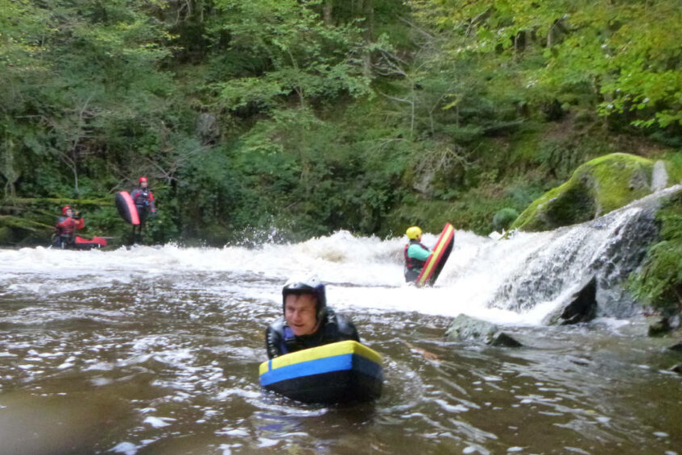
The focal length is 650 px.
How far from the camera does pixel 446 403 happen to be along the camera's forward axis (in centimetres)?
402

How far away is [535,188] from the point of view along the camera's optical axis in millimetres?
15842

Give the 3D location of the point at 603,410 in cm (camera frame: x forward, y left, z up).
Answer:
(385, -155, -108)

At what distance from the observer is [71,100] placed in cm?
1739

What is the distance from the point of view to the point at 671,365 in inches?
196

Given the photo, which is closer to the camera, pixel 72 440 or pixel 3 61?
pixel 72 440

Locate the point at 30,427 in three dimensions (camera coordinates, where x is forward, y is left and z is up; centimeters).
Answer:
(345, 165, -106)

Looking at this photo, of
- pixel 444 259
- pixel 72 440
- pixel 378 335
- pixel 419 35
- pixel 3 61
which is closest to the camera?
pixel 72 440

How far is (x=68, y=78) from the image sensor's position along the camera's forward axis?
1730cm

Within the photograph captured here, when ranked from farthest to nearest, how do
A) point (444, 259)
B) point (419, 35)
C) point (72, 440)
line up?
point (419, 35) > point (444, 259) > point (72, 440)

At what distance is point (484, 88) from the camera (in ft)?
55.6

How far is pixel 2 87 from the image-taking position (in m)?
16.2

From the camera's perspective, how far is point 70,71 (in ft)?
57.4

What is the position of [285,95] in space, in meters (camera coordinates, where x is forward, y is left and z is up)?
(20.94, 1.78, 4.24)

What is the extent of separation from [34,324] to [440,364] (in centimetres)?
385

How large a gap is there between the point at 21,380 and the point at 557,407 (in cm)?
343

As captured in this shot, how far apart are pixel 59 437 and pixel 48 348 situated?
210cm

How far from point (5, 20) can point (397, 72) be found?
1006 cm

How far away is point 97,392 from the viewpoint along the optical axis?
4.09 meters

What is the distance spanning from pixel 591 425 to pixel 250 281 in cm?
740

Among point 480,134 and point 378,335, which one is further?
point 480,134

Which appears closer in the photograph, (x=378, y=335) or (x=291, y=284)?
(x=291, y=284)

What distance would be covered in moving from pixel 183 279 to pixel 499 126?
397 inches
